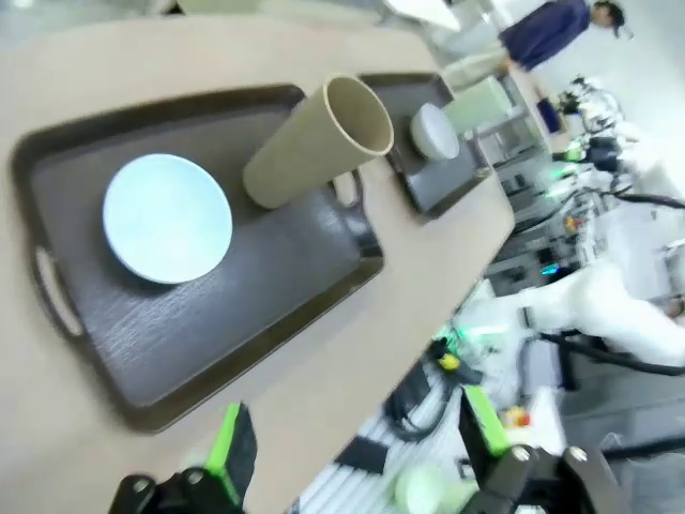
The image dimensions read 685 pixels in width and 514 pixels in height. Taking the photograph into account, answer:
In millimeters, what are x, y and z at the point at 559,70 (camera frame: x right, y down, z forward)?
(2530, -2235, 3610)

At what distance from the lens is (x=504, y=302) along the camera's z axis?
0.94 metres

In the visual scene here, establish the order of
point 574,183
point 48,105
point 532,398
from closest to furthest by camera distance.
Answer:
point 48,105 → point 532,398 → point 574,183

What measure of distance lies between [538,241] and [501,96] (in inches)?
71.43

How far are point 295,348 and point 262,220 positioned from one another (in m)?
0.15

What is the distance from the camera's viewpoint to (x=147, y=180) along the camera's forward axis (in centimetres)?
30.8

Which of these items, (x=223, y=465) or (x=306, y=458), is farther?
(x=306, y=458)

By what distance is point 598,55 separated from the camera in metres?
3.22

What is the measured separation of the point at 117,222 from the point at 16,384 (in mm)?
164

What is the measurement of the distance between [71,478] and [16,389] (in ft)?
0.28

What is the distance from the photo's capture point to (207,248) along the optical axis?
0.33 m

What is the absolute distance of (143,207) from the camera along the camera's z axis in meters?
0.32

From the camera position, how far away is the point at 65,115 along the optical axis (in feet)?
0.98

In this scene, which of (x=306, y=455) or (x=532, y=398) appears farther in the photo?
(x=532, y=398)

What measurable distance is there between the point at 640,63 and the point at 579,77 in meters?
0.81

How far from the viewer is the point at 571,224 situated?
2.12 metres

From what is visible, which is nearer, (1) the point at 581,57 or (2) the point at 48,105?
(2) the point at 48,105

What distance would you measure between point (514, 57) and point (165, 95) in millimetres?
2313

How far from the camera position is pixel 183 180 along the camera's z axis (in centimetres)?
33.3

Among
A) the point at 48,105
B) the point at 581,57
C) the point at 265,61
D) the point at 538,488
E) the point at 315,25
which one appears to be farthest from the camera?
the point at 581,57

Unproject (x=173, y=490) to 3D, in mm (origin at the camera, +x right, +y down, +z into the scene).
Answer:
(-45, 62, 86)

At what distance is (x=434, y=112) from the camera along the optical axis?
0.70m

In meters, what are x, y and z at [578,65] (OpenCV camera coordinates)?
(2.728, -2.264, 3.457)
